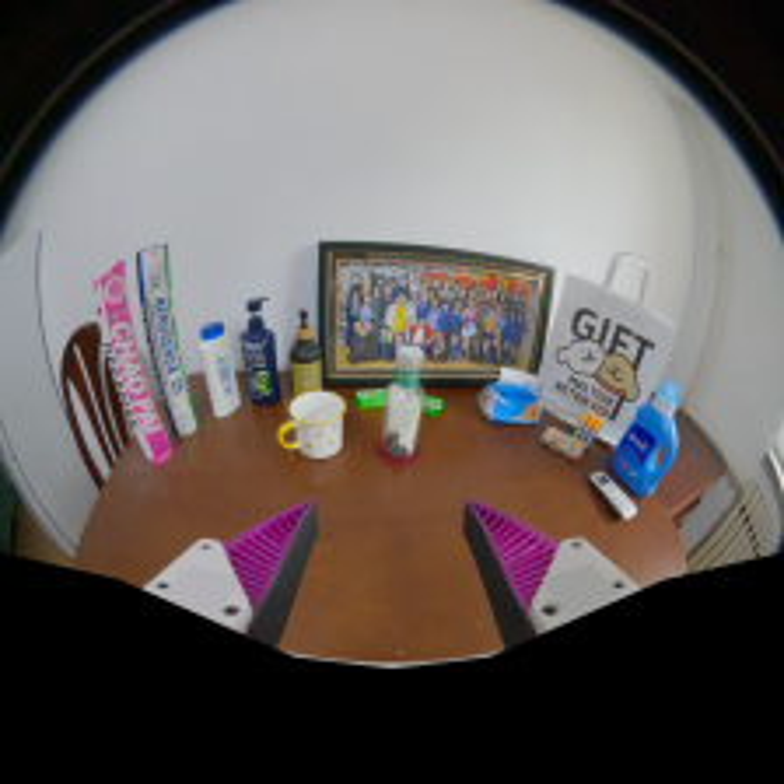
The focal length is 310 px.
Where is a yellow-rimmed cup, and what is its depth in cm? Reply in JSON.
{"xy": [323, 432], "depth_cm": 49.5}
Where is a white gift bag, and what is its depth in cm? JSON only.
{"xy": [607, 351], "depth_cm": 56.3}
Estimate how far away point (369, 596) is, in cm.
32.3
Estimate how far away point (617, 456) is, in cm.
52.7
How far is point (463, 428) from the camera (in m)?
0.639
